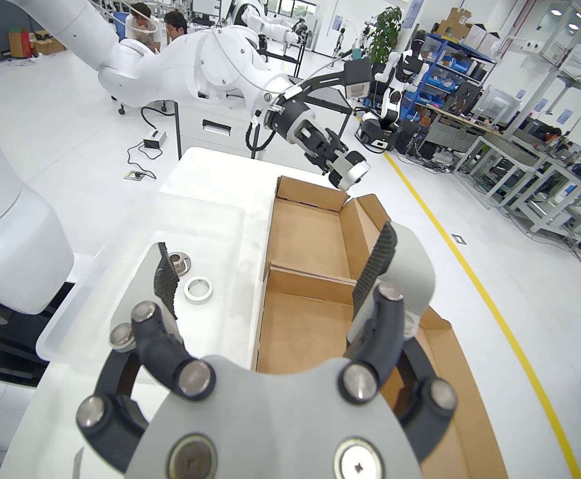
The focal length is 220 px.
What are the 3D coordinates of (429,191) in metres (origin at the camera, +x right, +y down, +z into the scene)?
(1.966, -0.521, 2.807)

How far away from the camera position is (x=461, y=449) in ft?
1.09

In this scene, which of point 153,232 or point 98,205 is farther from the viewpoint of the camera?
point 98,205

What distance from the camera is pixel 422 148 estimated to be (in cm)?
371.1

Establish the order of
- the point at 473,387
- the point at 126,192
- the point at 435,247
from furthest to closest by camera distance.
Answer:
the point at 435,247 > the point at 126,192 > the point at 473,387

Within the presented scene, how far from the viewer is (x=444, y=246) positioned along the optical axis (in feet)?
6.63

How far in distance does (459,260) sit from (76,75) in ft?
17.91

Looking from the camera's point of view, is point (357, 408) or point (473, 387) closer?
point (357, 408)

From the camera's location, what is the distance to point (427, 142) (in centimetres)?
369.5

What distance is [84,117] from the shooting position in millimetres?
2280

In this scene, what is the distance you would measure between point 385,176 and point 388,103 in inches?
55.99

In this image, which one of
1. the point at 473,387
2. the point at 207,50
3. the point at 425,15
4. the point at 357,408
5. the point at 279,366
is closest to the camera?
the point at 357,408

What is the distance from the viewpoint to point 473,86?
3104mm

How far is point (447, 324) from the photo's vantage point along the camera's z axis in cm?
47.9

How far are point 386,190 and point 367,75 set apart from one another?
2546mm

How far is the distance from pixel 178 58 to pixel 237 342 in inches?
17.39

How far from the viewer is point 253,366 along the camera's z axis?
0.29m

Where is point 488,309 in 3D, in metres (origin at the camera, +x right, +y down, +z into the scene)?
(1.596, 0.603, 1.560)

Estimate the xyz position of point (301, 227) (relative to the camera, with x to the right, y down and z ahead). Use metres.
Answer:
(0.054, -0.009, 0.586)

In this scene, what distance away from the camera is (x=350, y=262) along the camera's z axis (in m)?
0.53

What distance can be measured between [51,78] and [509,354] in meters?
5.86

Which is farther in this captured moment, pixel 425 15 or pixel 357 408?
pixel 425 15

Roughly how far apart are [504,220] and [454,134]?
171.8 centimetres
